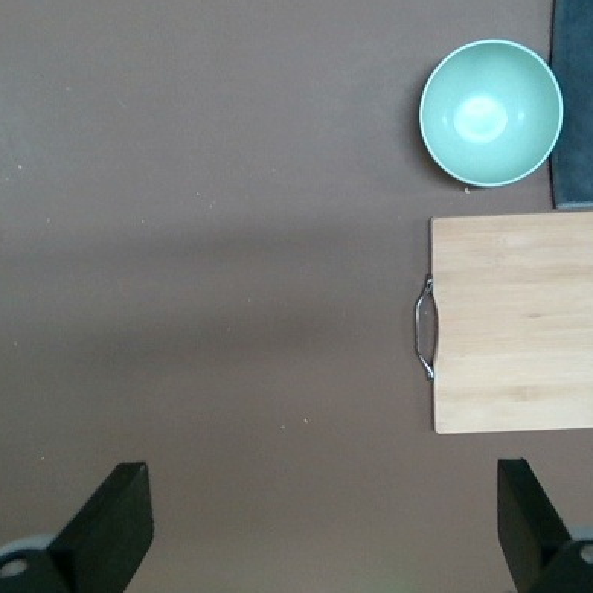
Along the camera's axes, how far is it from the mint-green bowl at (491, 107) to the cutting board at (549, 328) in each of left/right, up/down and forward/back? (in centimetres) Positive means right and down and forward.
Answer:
[7.0, 22.4, 4.2]
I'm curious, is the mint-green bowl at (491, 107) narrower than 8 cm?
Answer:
No.
